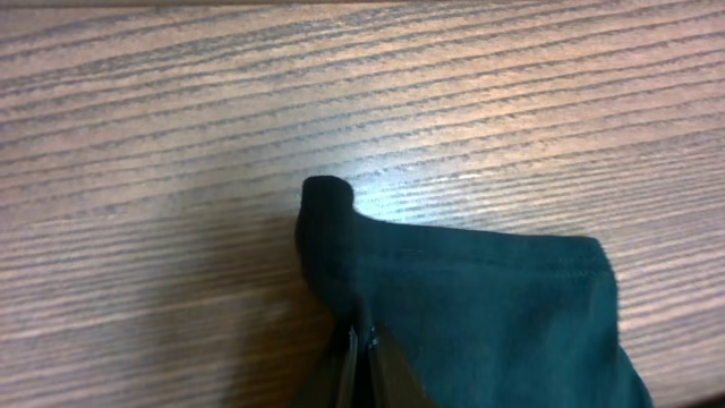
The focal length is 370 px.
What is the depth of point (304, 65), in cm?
15.3
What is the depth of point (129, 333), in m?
0.130
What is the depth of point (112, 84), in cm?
14.0
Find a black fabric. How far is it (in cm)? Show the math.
Position in the image: (494, 302)
Edges: (304, 272), (620, 347)
Size in pixels = sqrt((620 - 304)^2 + (347 - 272)^2) = 325 px
Actual size ≈ 13.6 cm
Depth = focal length * actual size / size in pixels = 370 * 13.6 / 325 = 15.5 cm
